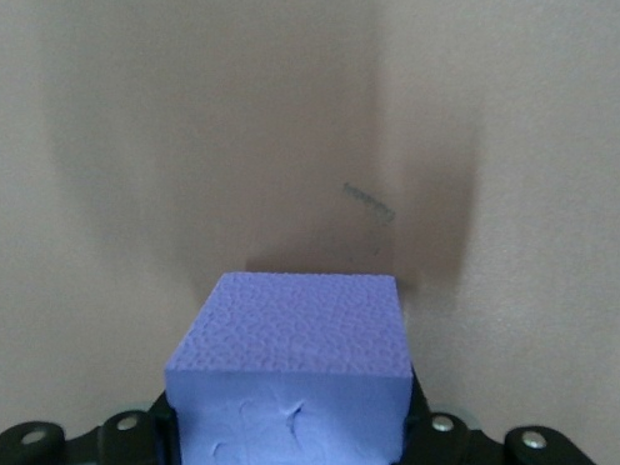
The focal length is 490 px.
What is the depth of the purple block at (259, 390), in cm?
11.6
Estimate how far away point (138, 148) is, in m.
0.171
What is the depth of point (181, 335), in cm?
18.7
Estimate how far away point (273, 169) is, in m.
0.166
